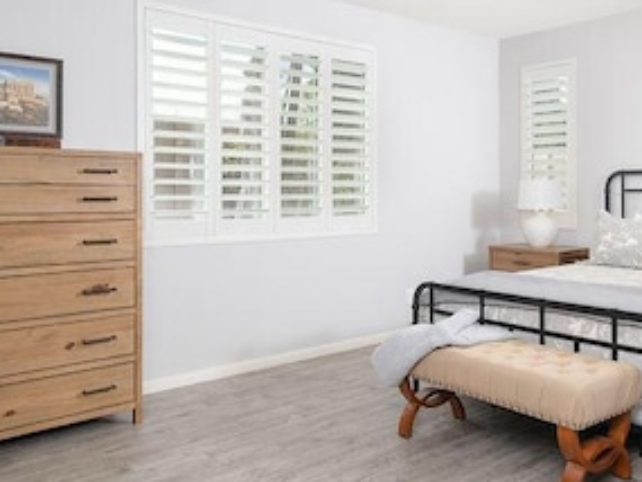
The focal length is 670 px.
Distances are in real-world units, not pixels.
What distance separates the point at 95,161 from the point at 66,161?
130 mm

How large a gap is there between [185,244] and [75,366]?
1066mm

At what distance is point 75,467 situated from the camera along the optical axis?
320 cm

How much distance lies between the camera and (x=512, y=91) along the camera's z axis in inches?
227

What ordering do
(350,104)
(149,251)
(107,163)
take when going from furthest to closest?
(350,104)
(149,251)
(107,163)

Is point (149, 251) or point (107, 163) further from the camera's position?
point (149, 251)

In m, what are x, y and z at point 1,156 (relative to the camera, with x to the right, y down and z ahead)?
(-1.39, -0.38, 3.35)

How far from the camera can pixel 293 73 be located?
477 centimetres

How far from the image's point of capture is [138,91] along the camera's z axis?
166 inches

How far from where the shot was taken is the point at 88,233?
3.59 meters

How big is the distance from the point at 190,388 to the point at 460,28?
140 inches

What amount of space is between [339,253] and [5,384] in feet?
7.66

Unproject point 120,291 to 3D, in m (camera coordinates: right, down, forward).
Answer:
(-0.99, 0.26, 3.69)

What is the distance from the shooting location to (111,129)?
13.6 ft

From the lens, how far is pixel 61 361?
355 centimetres

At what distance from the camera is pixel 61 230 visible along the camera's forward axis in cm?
352

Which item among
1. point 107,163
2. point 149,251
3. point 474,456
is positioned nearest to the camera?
point 474,456

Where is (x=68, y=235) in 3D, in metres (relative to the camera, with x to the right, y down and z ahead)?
(-1.18, -0.03, 3.54)

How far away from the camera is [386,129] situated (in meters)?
5.25

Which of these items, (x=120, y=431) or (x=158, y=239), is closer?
(x=120, y=431)

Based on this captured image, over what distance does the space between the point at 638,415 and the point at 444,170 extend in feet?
10.7

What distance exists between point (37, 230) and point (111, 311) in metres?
0.53

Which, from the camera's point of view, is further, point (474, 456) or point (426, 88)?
point (426, 88)
